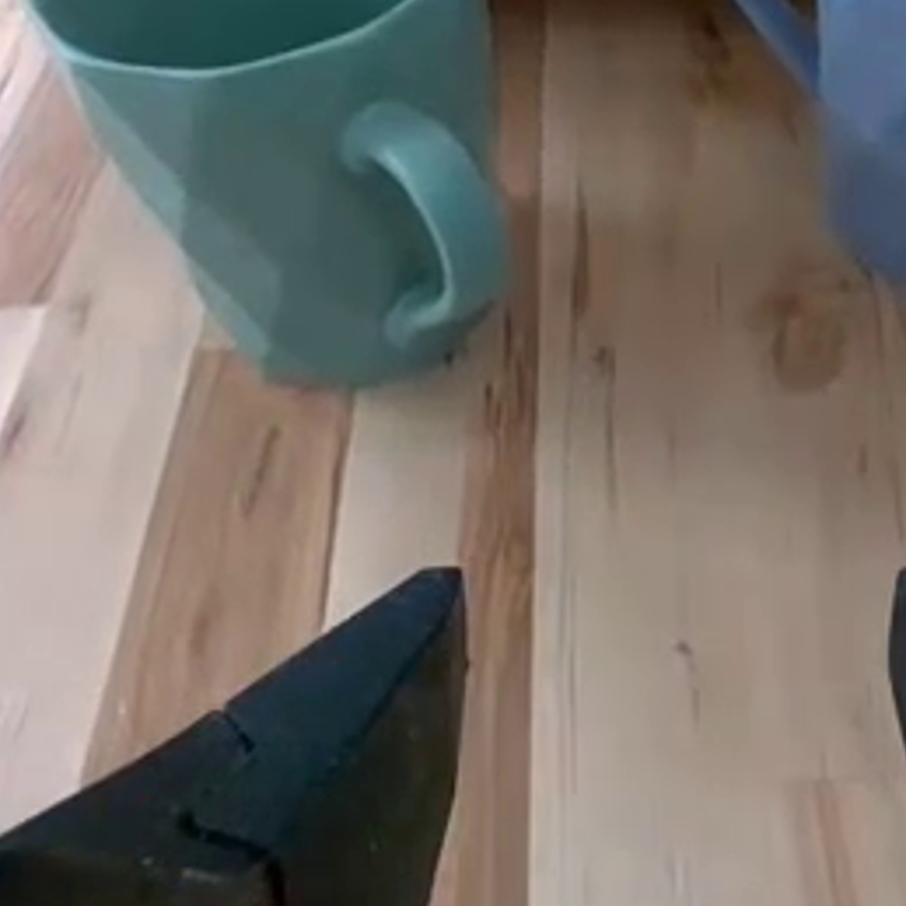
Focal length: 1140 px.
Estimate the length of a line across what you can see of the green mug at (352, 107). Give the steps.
Real size ≈ 7.6 cm
Edge pixels: (111, 149), (490, 84)
Apparent size = √((490 − 111)² + (149 − 84)²) = 385 px
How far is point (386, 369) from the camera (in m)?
0.272
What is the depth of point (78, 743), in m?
0.225
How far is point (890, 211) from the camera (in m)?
0.272
